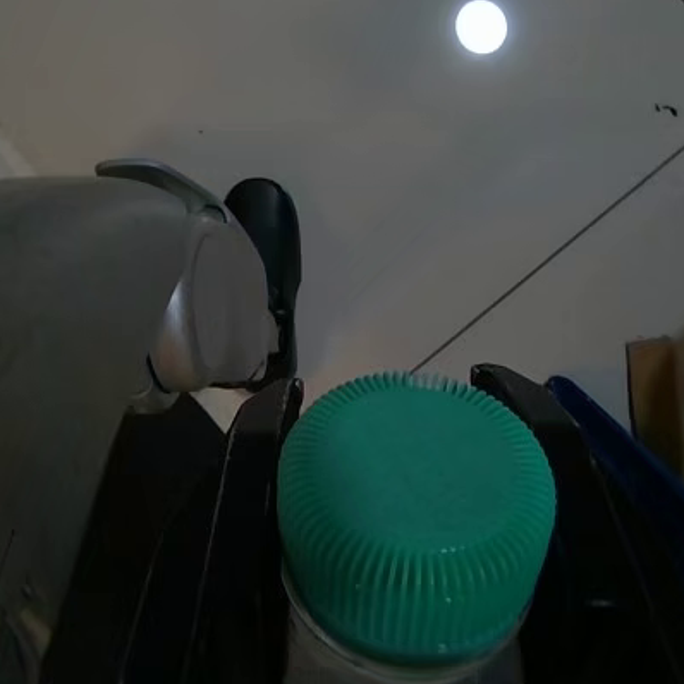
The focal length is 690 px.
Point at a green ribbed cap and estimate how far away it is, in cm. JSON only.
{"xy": [413, 504], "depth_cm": 6.6}
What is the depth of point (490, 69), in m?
0.637
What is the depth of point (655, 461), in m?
0.624
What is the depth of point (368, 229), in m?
0.656
